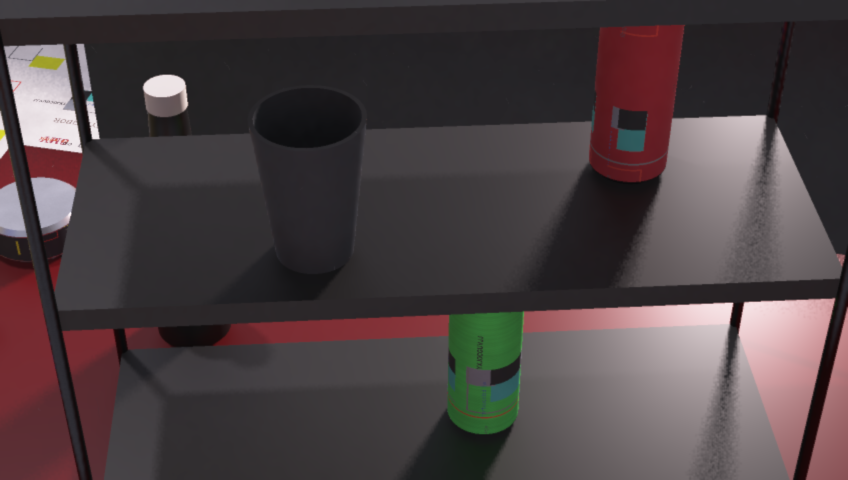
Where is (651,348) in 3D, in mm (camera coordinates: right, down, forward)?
(180, 86, 1150)

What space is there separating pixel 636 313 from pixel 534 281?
327mm

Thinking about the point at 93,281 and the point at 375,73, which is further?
the point at 375,73

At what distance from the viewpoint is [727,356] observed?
3.750ft

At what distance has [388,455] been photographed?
1.059 meters

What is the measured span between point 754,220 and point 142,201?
404 mm

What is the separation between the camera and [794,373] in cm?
115.2

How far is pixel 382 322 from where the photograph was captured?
119.9 centimetres

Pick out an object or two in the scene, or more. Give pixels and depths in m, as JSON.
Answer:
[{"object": "can", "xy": [634, 101], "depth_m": 0.936}]

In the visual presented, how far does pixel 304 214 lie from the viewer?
871 millimetres

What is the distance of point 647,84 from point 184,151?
12.71 inches

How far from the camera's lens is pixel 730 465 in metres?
1.052

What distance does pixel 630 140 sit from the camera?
955mm

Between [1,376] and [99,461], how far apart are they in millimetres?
130

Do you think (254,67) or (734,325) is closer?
(734,325)

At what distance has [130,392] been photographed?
43.71 inches

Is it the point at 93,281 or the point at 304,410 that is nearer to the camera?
the point at 93,281

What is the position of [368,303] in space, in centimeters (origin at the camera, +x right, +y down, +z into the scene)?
(-3.4, 3.9, 89.2)
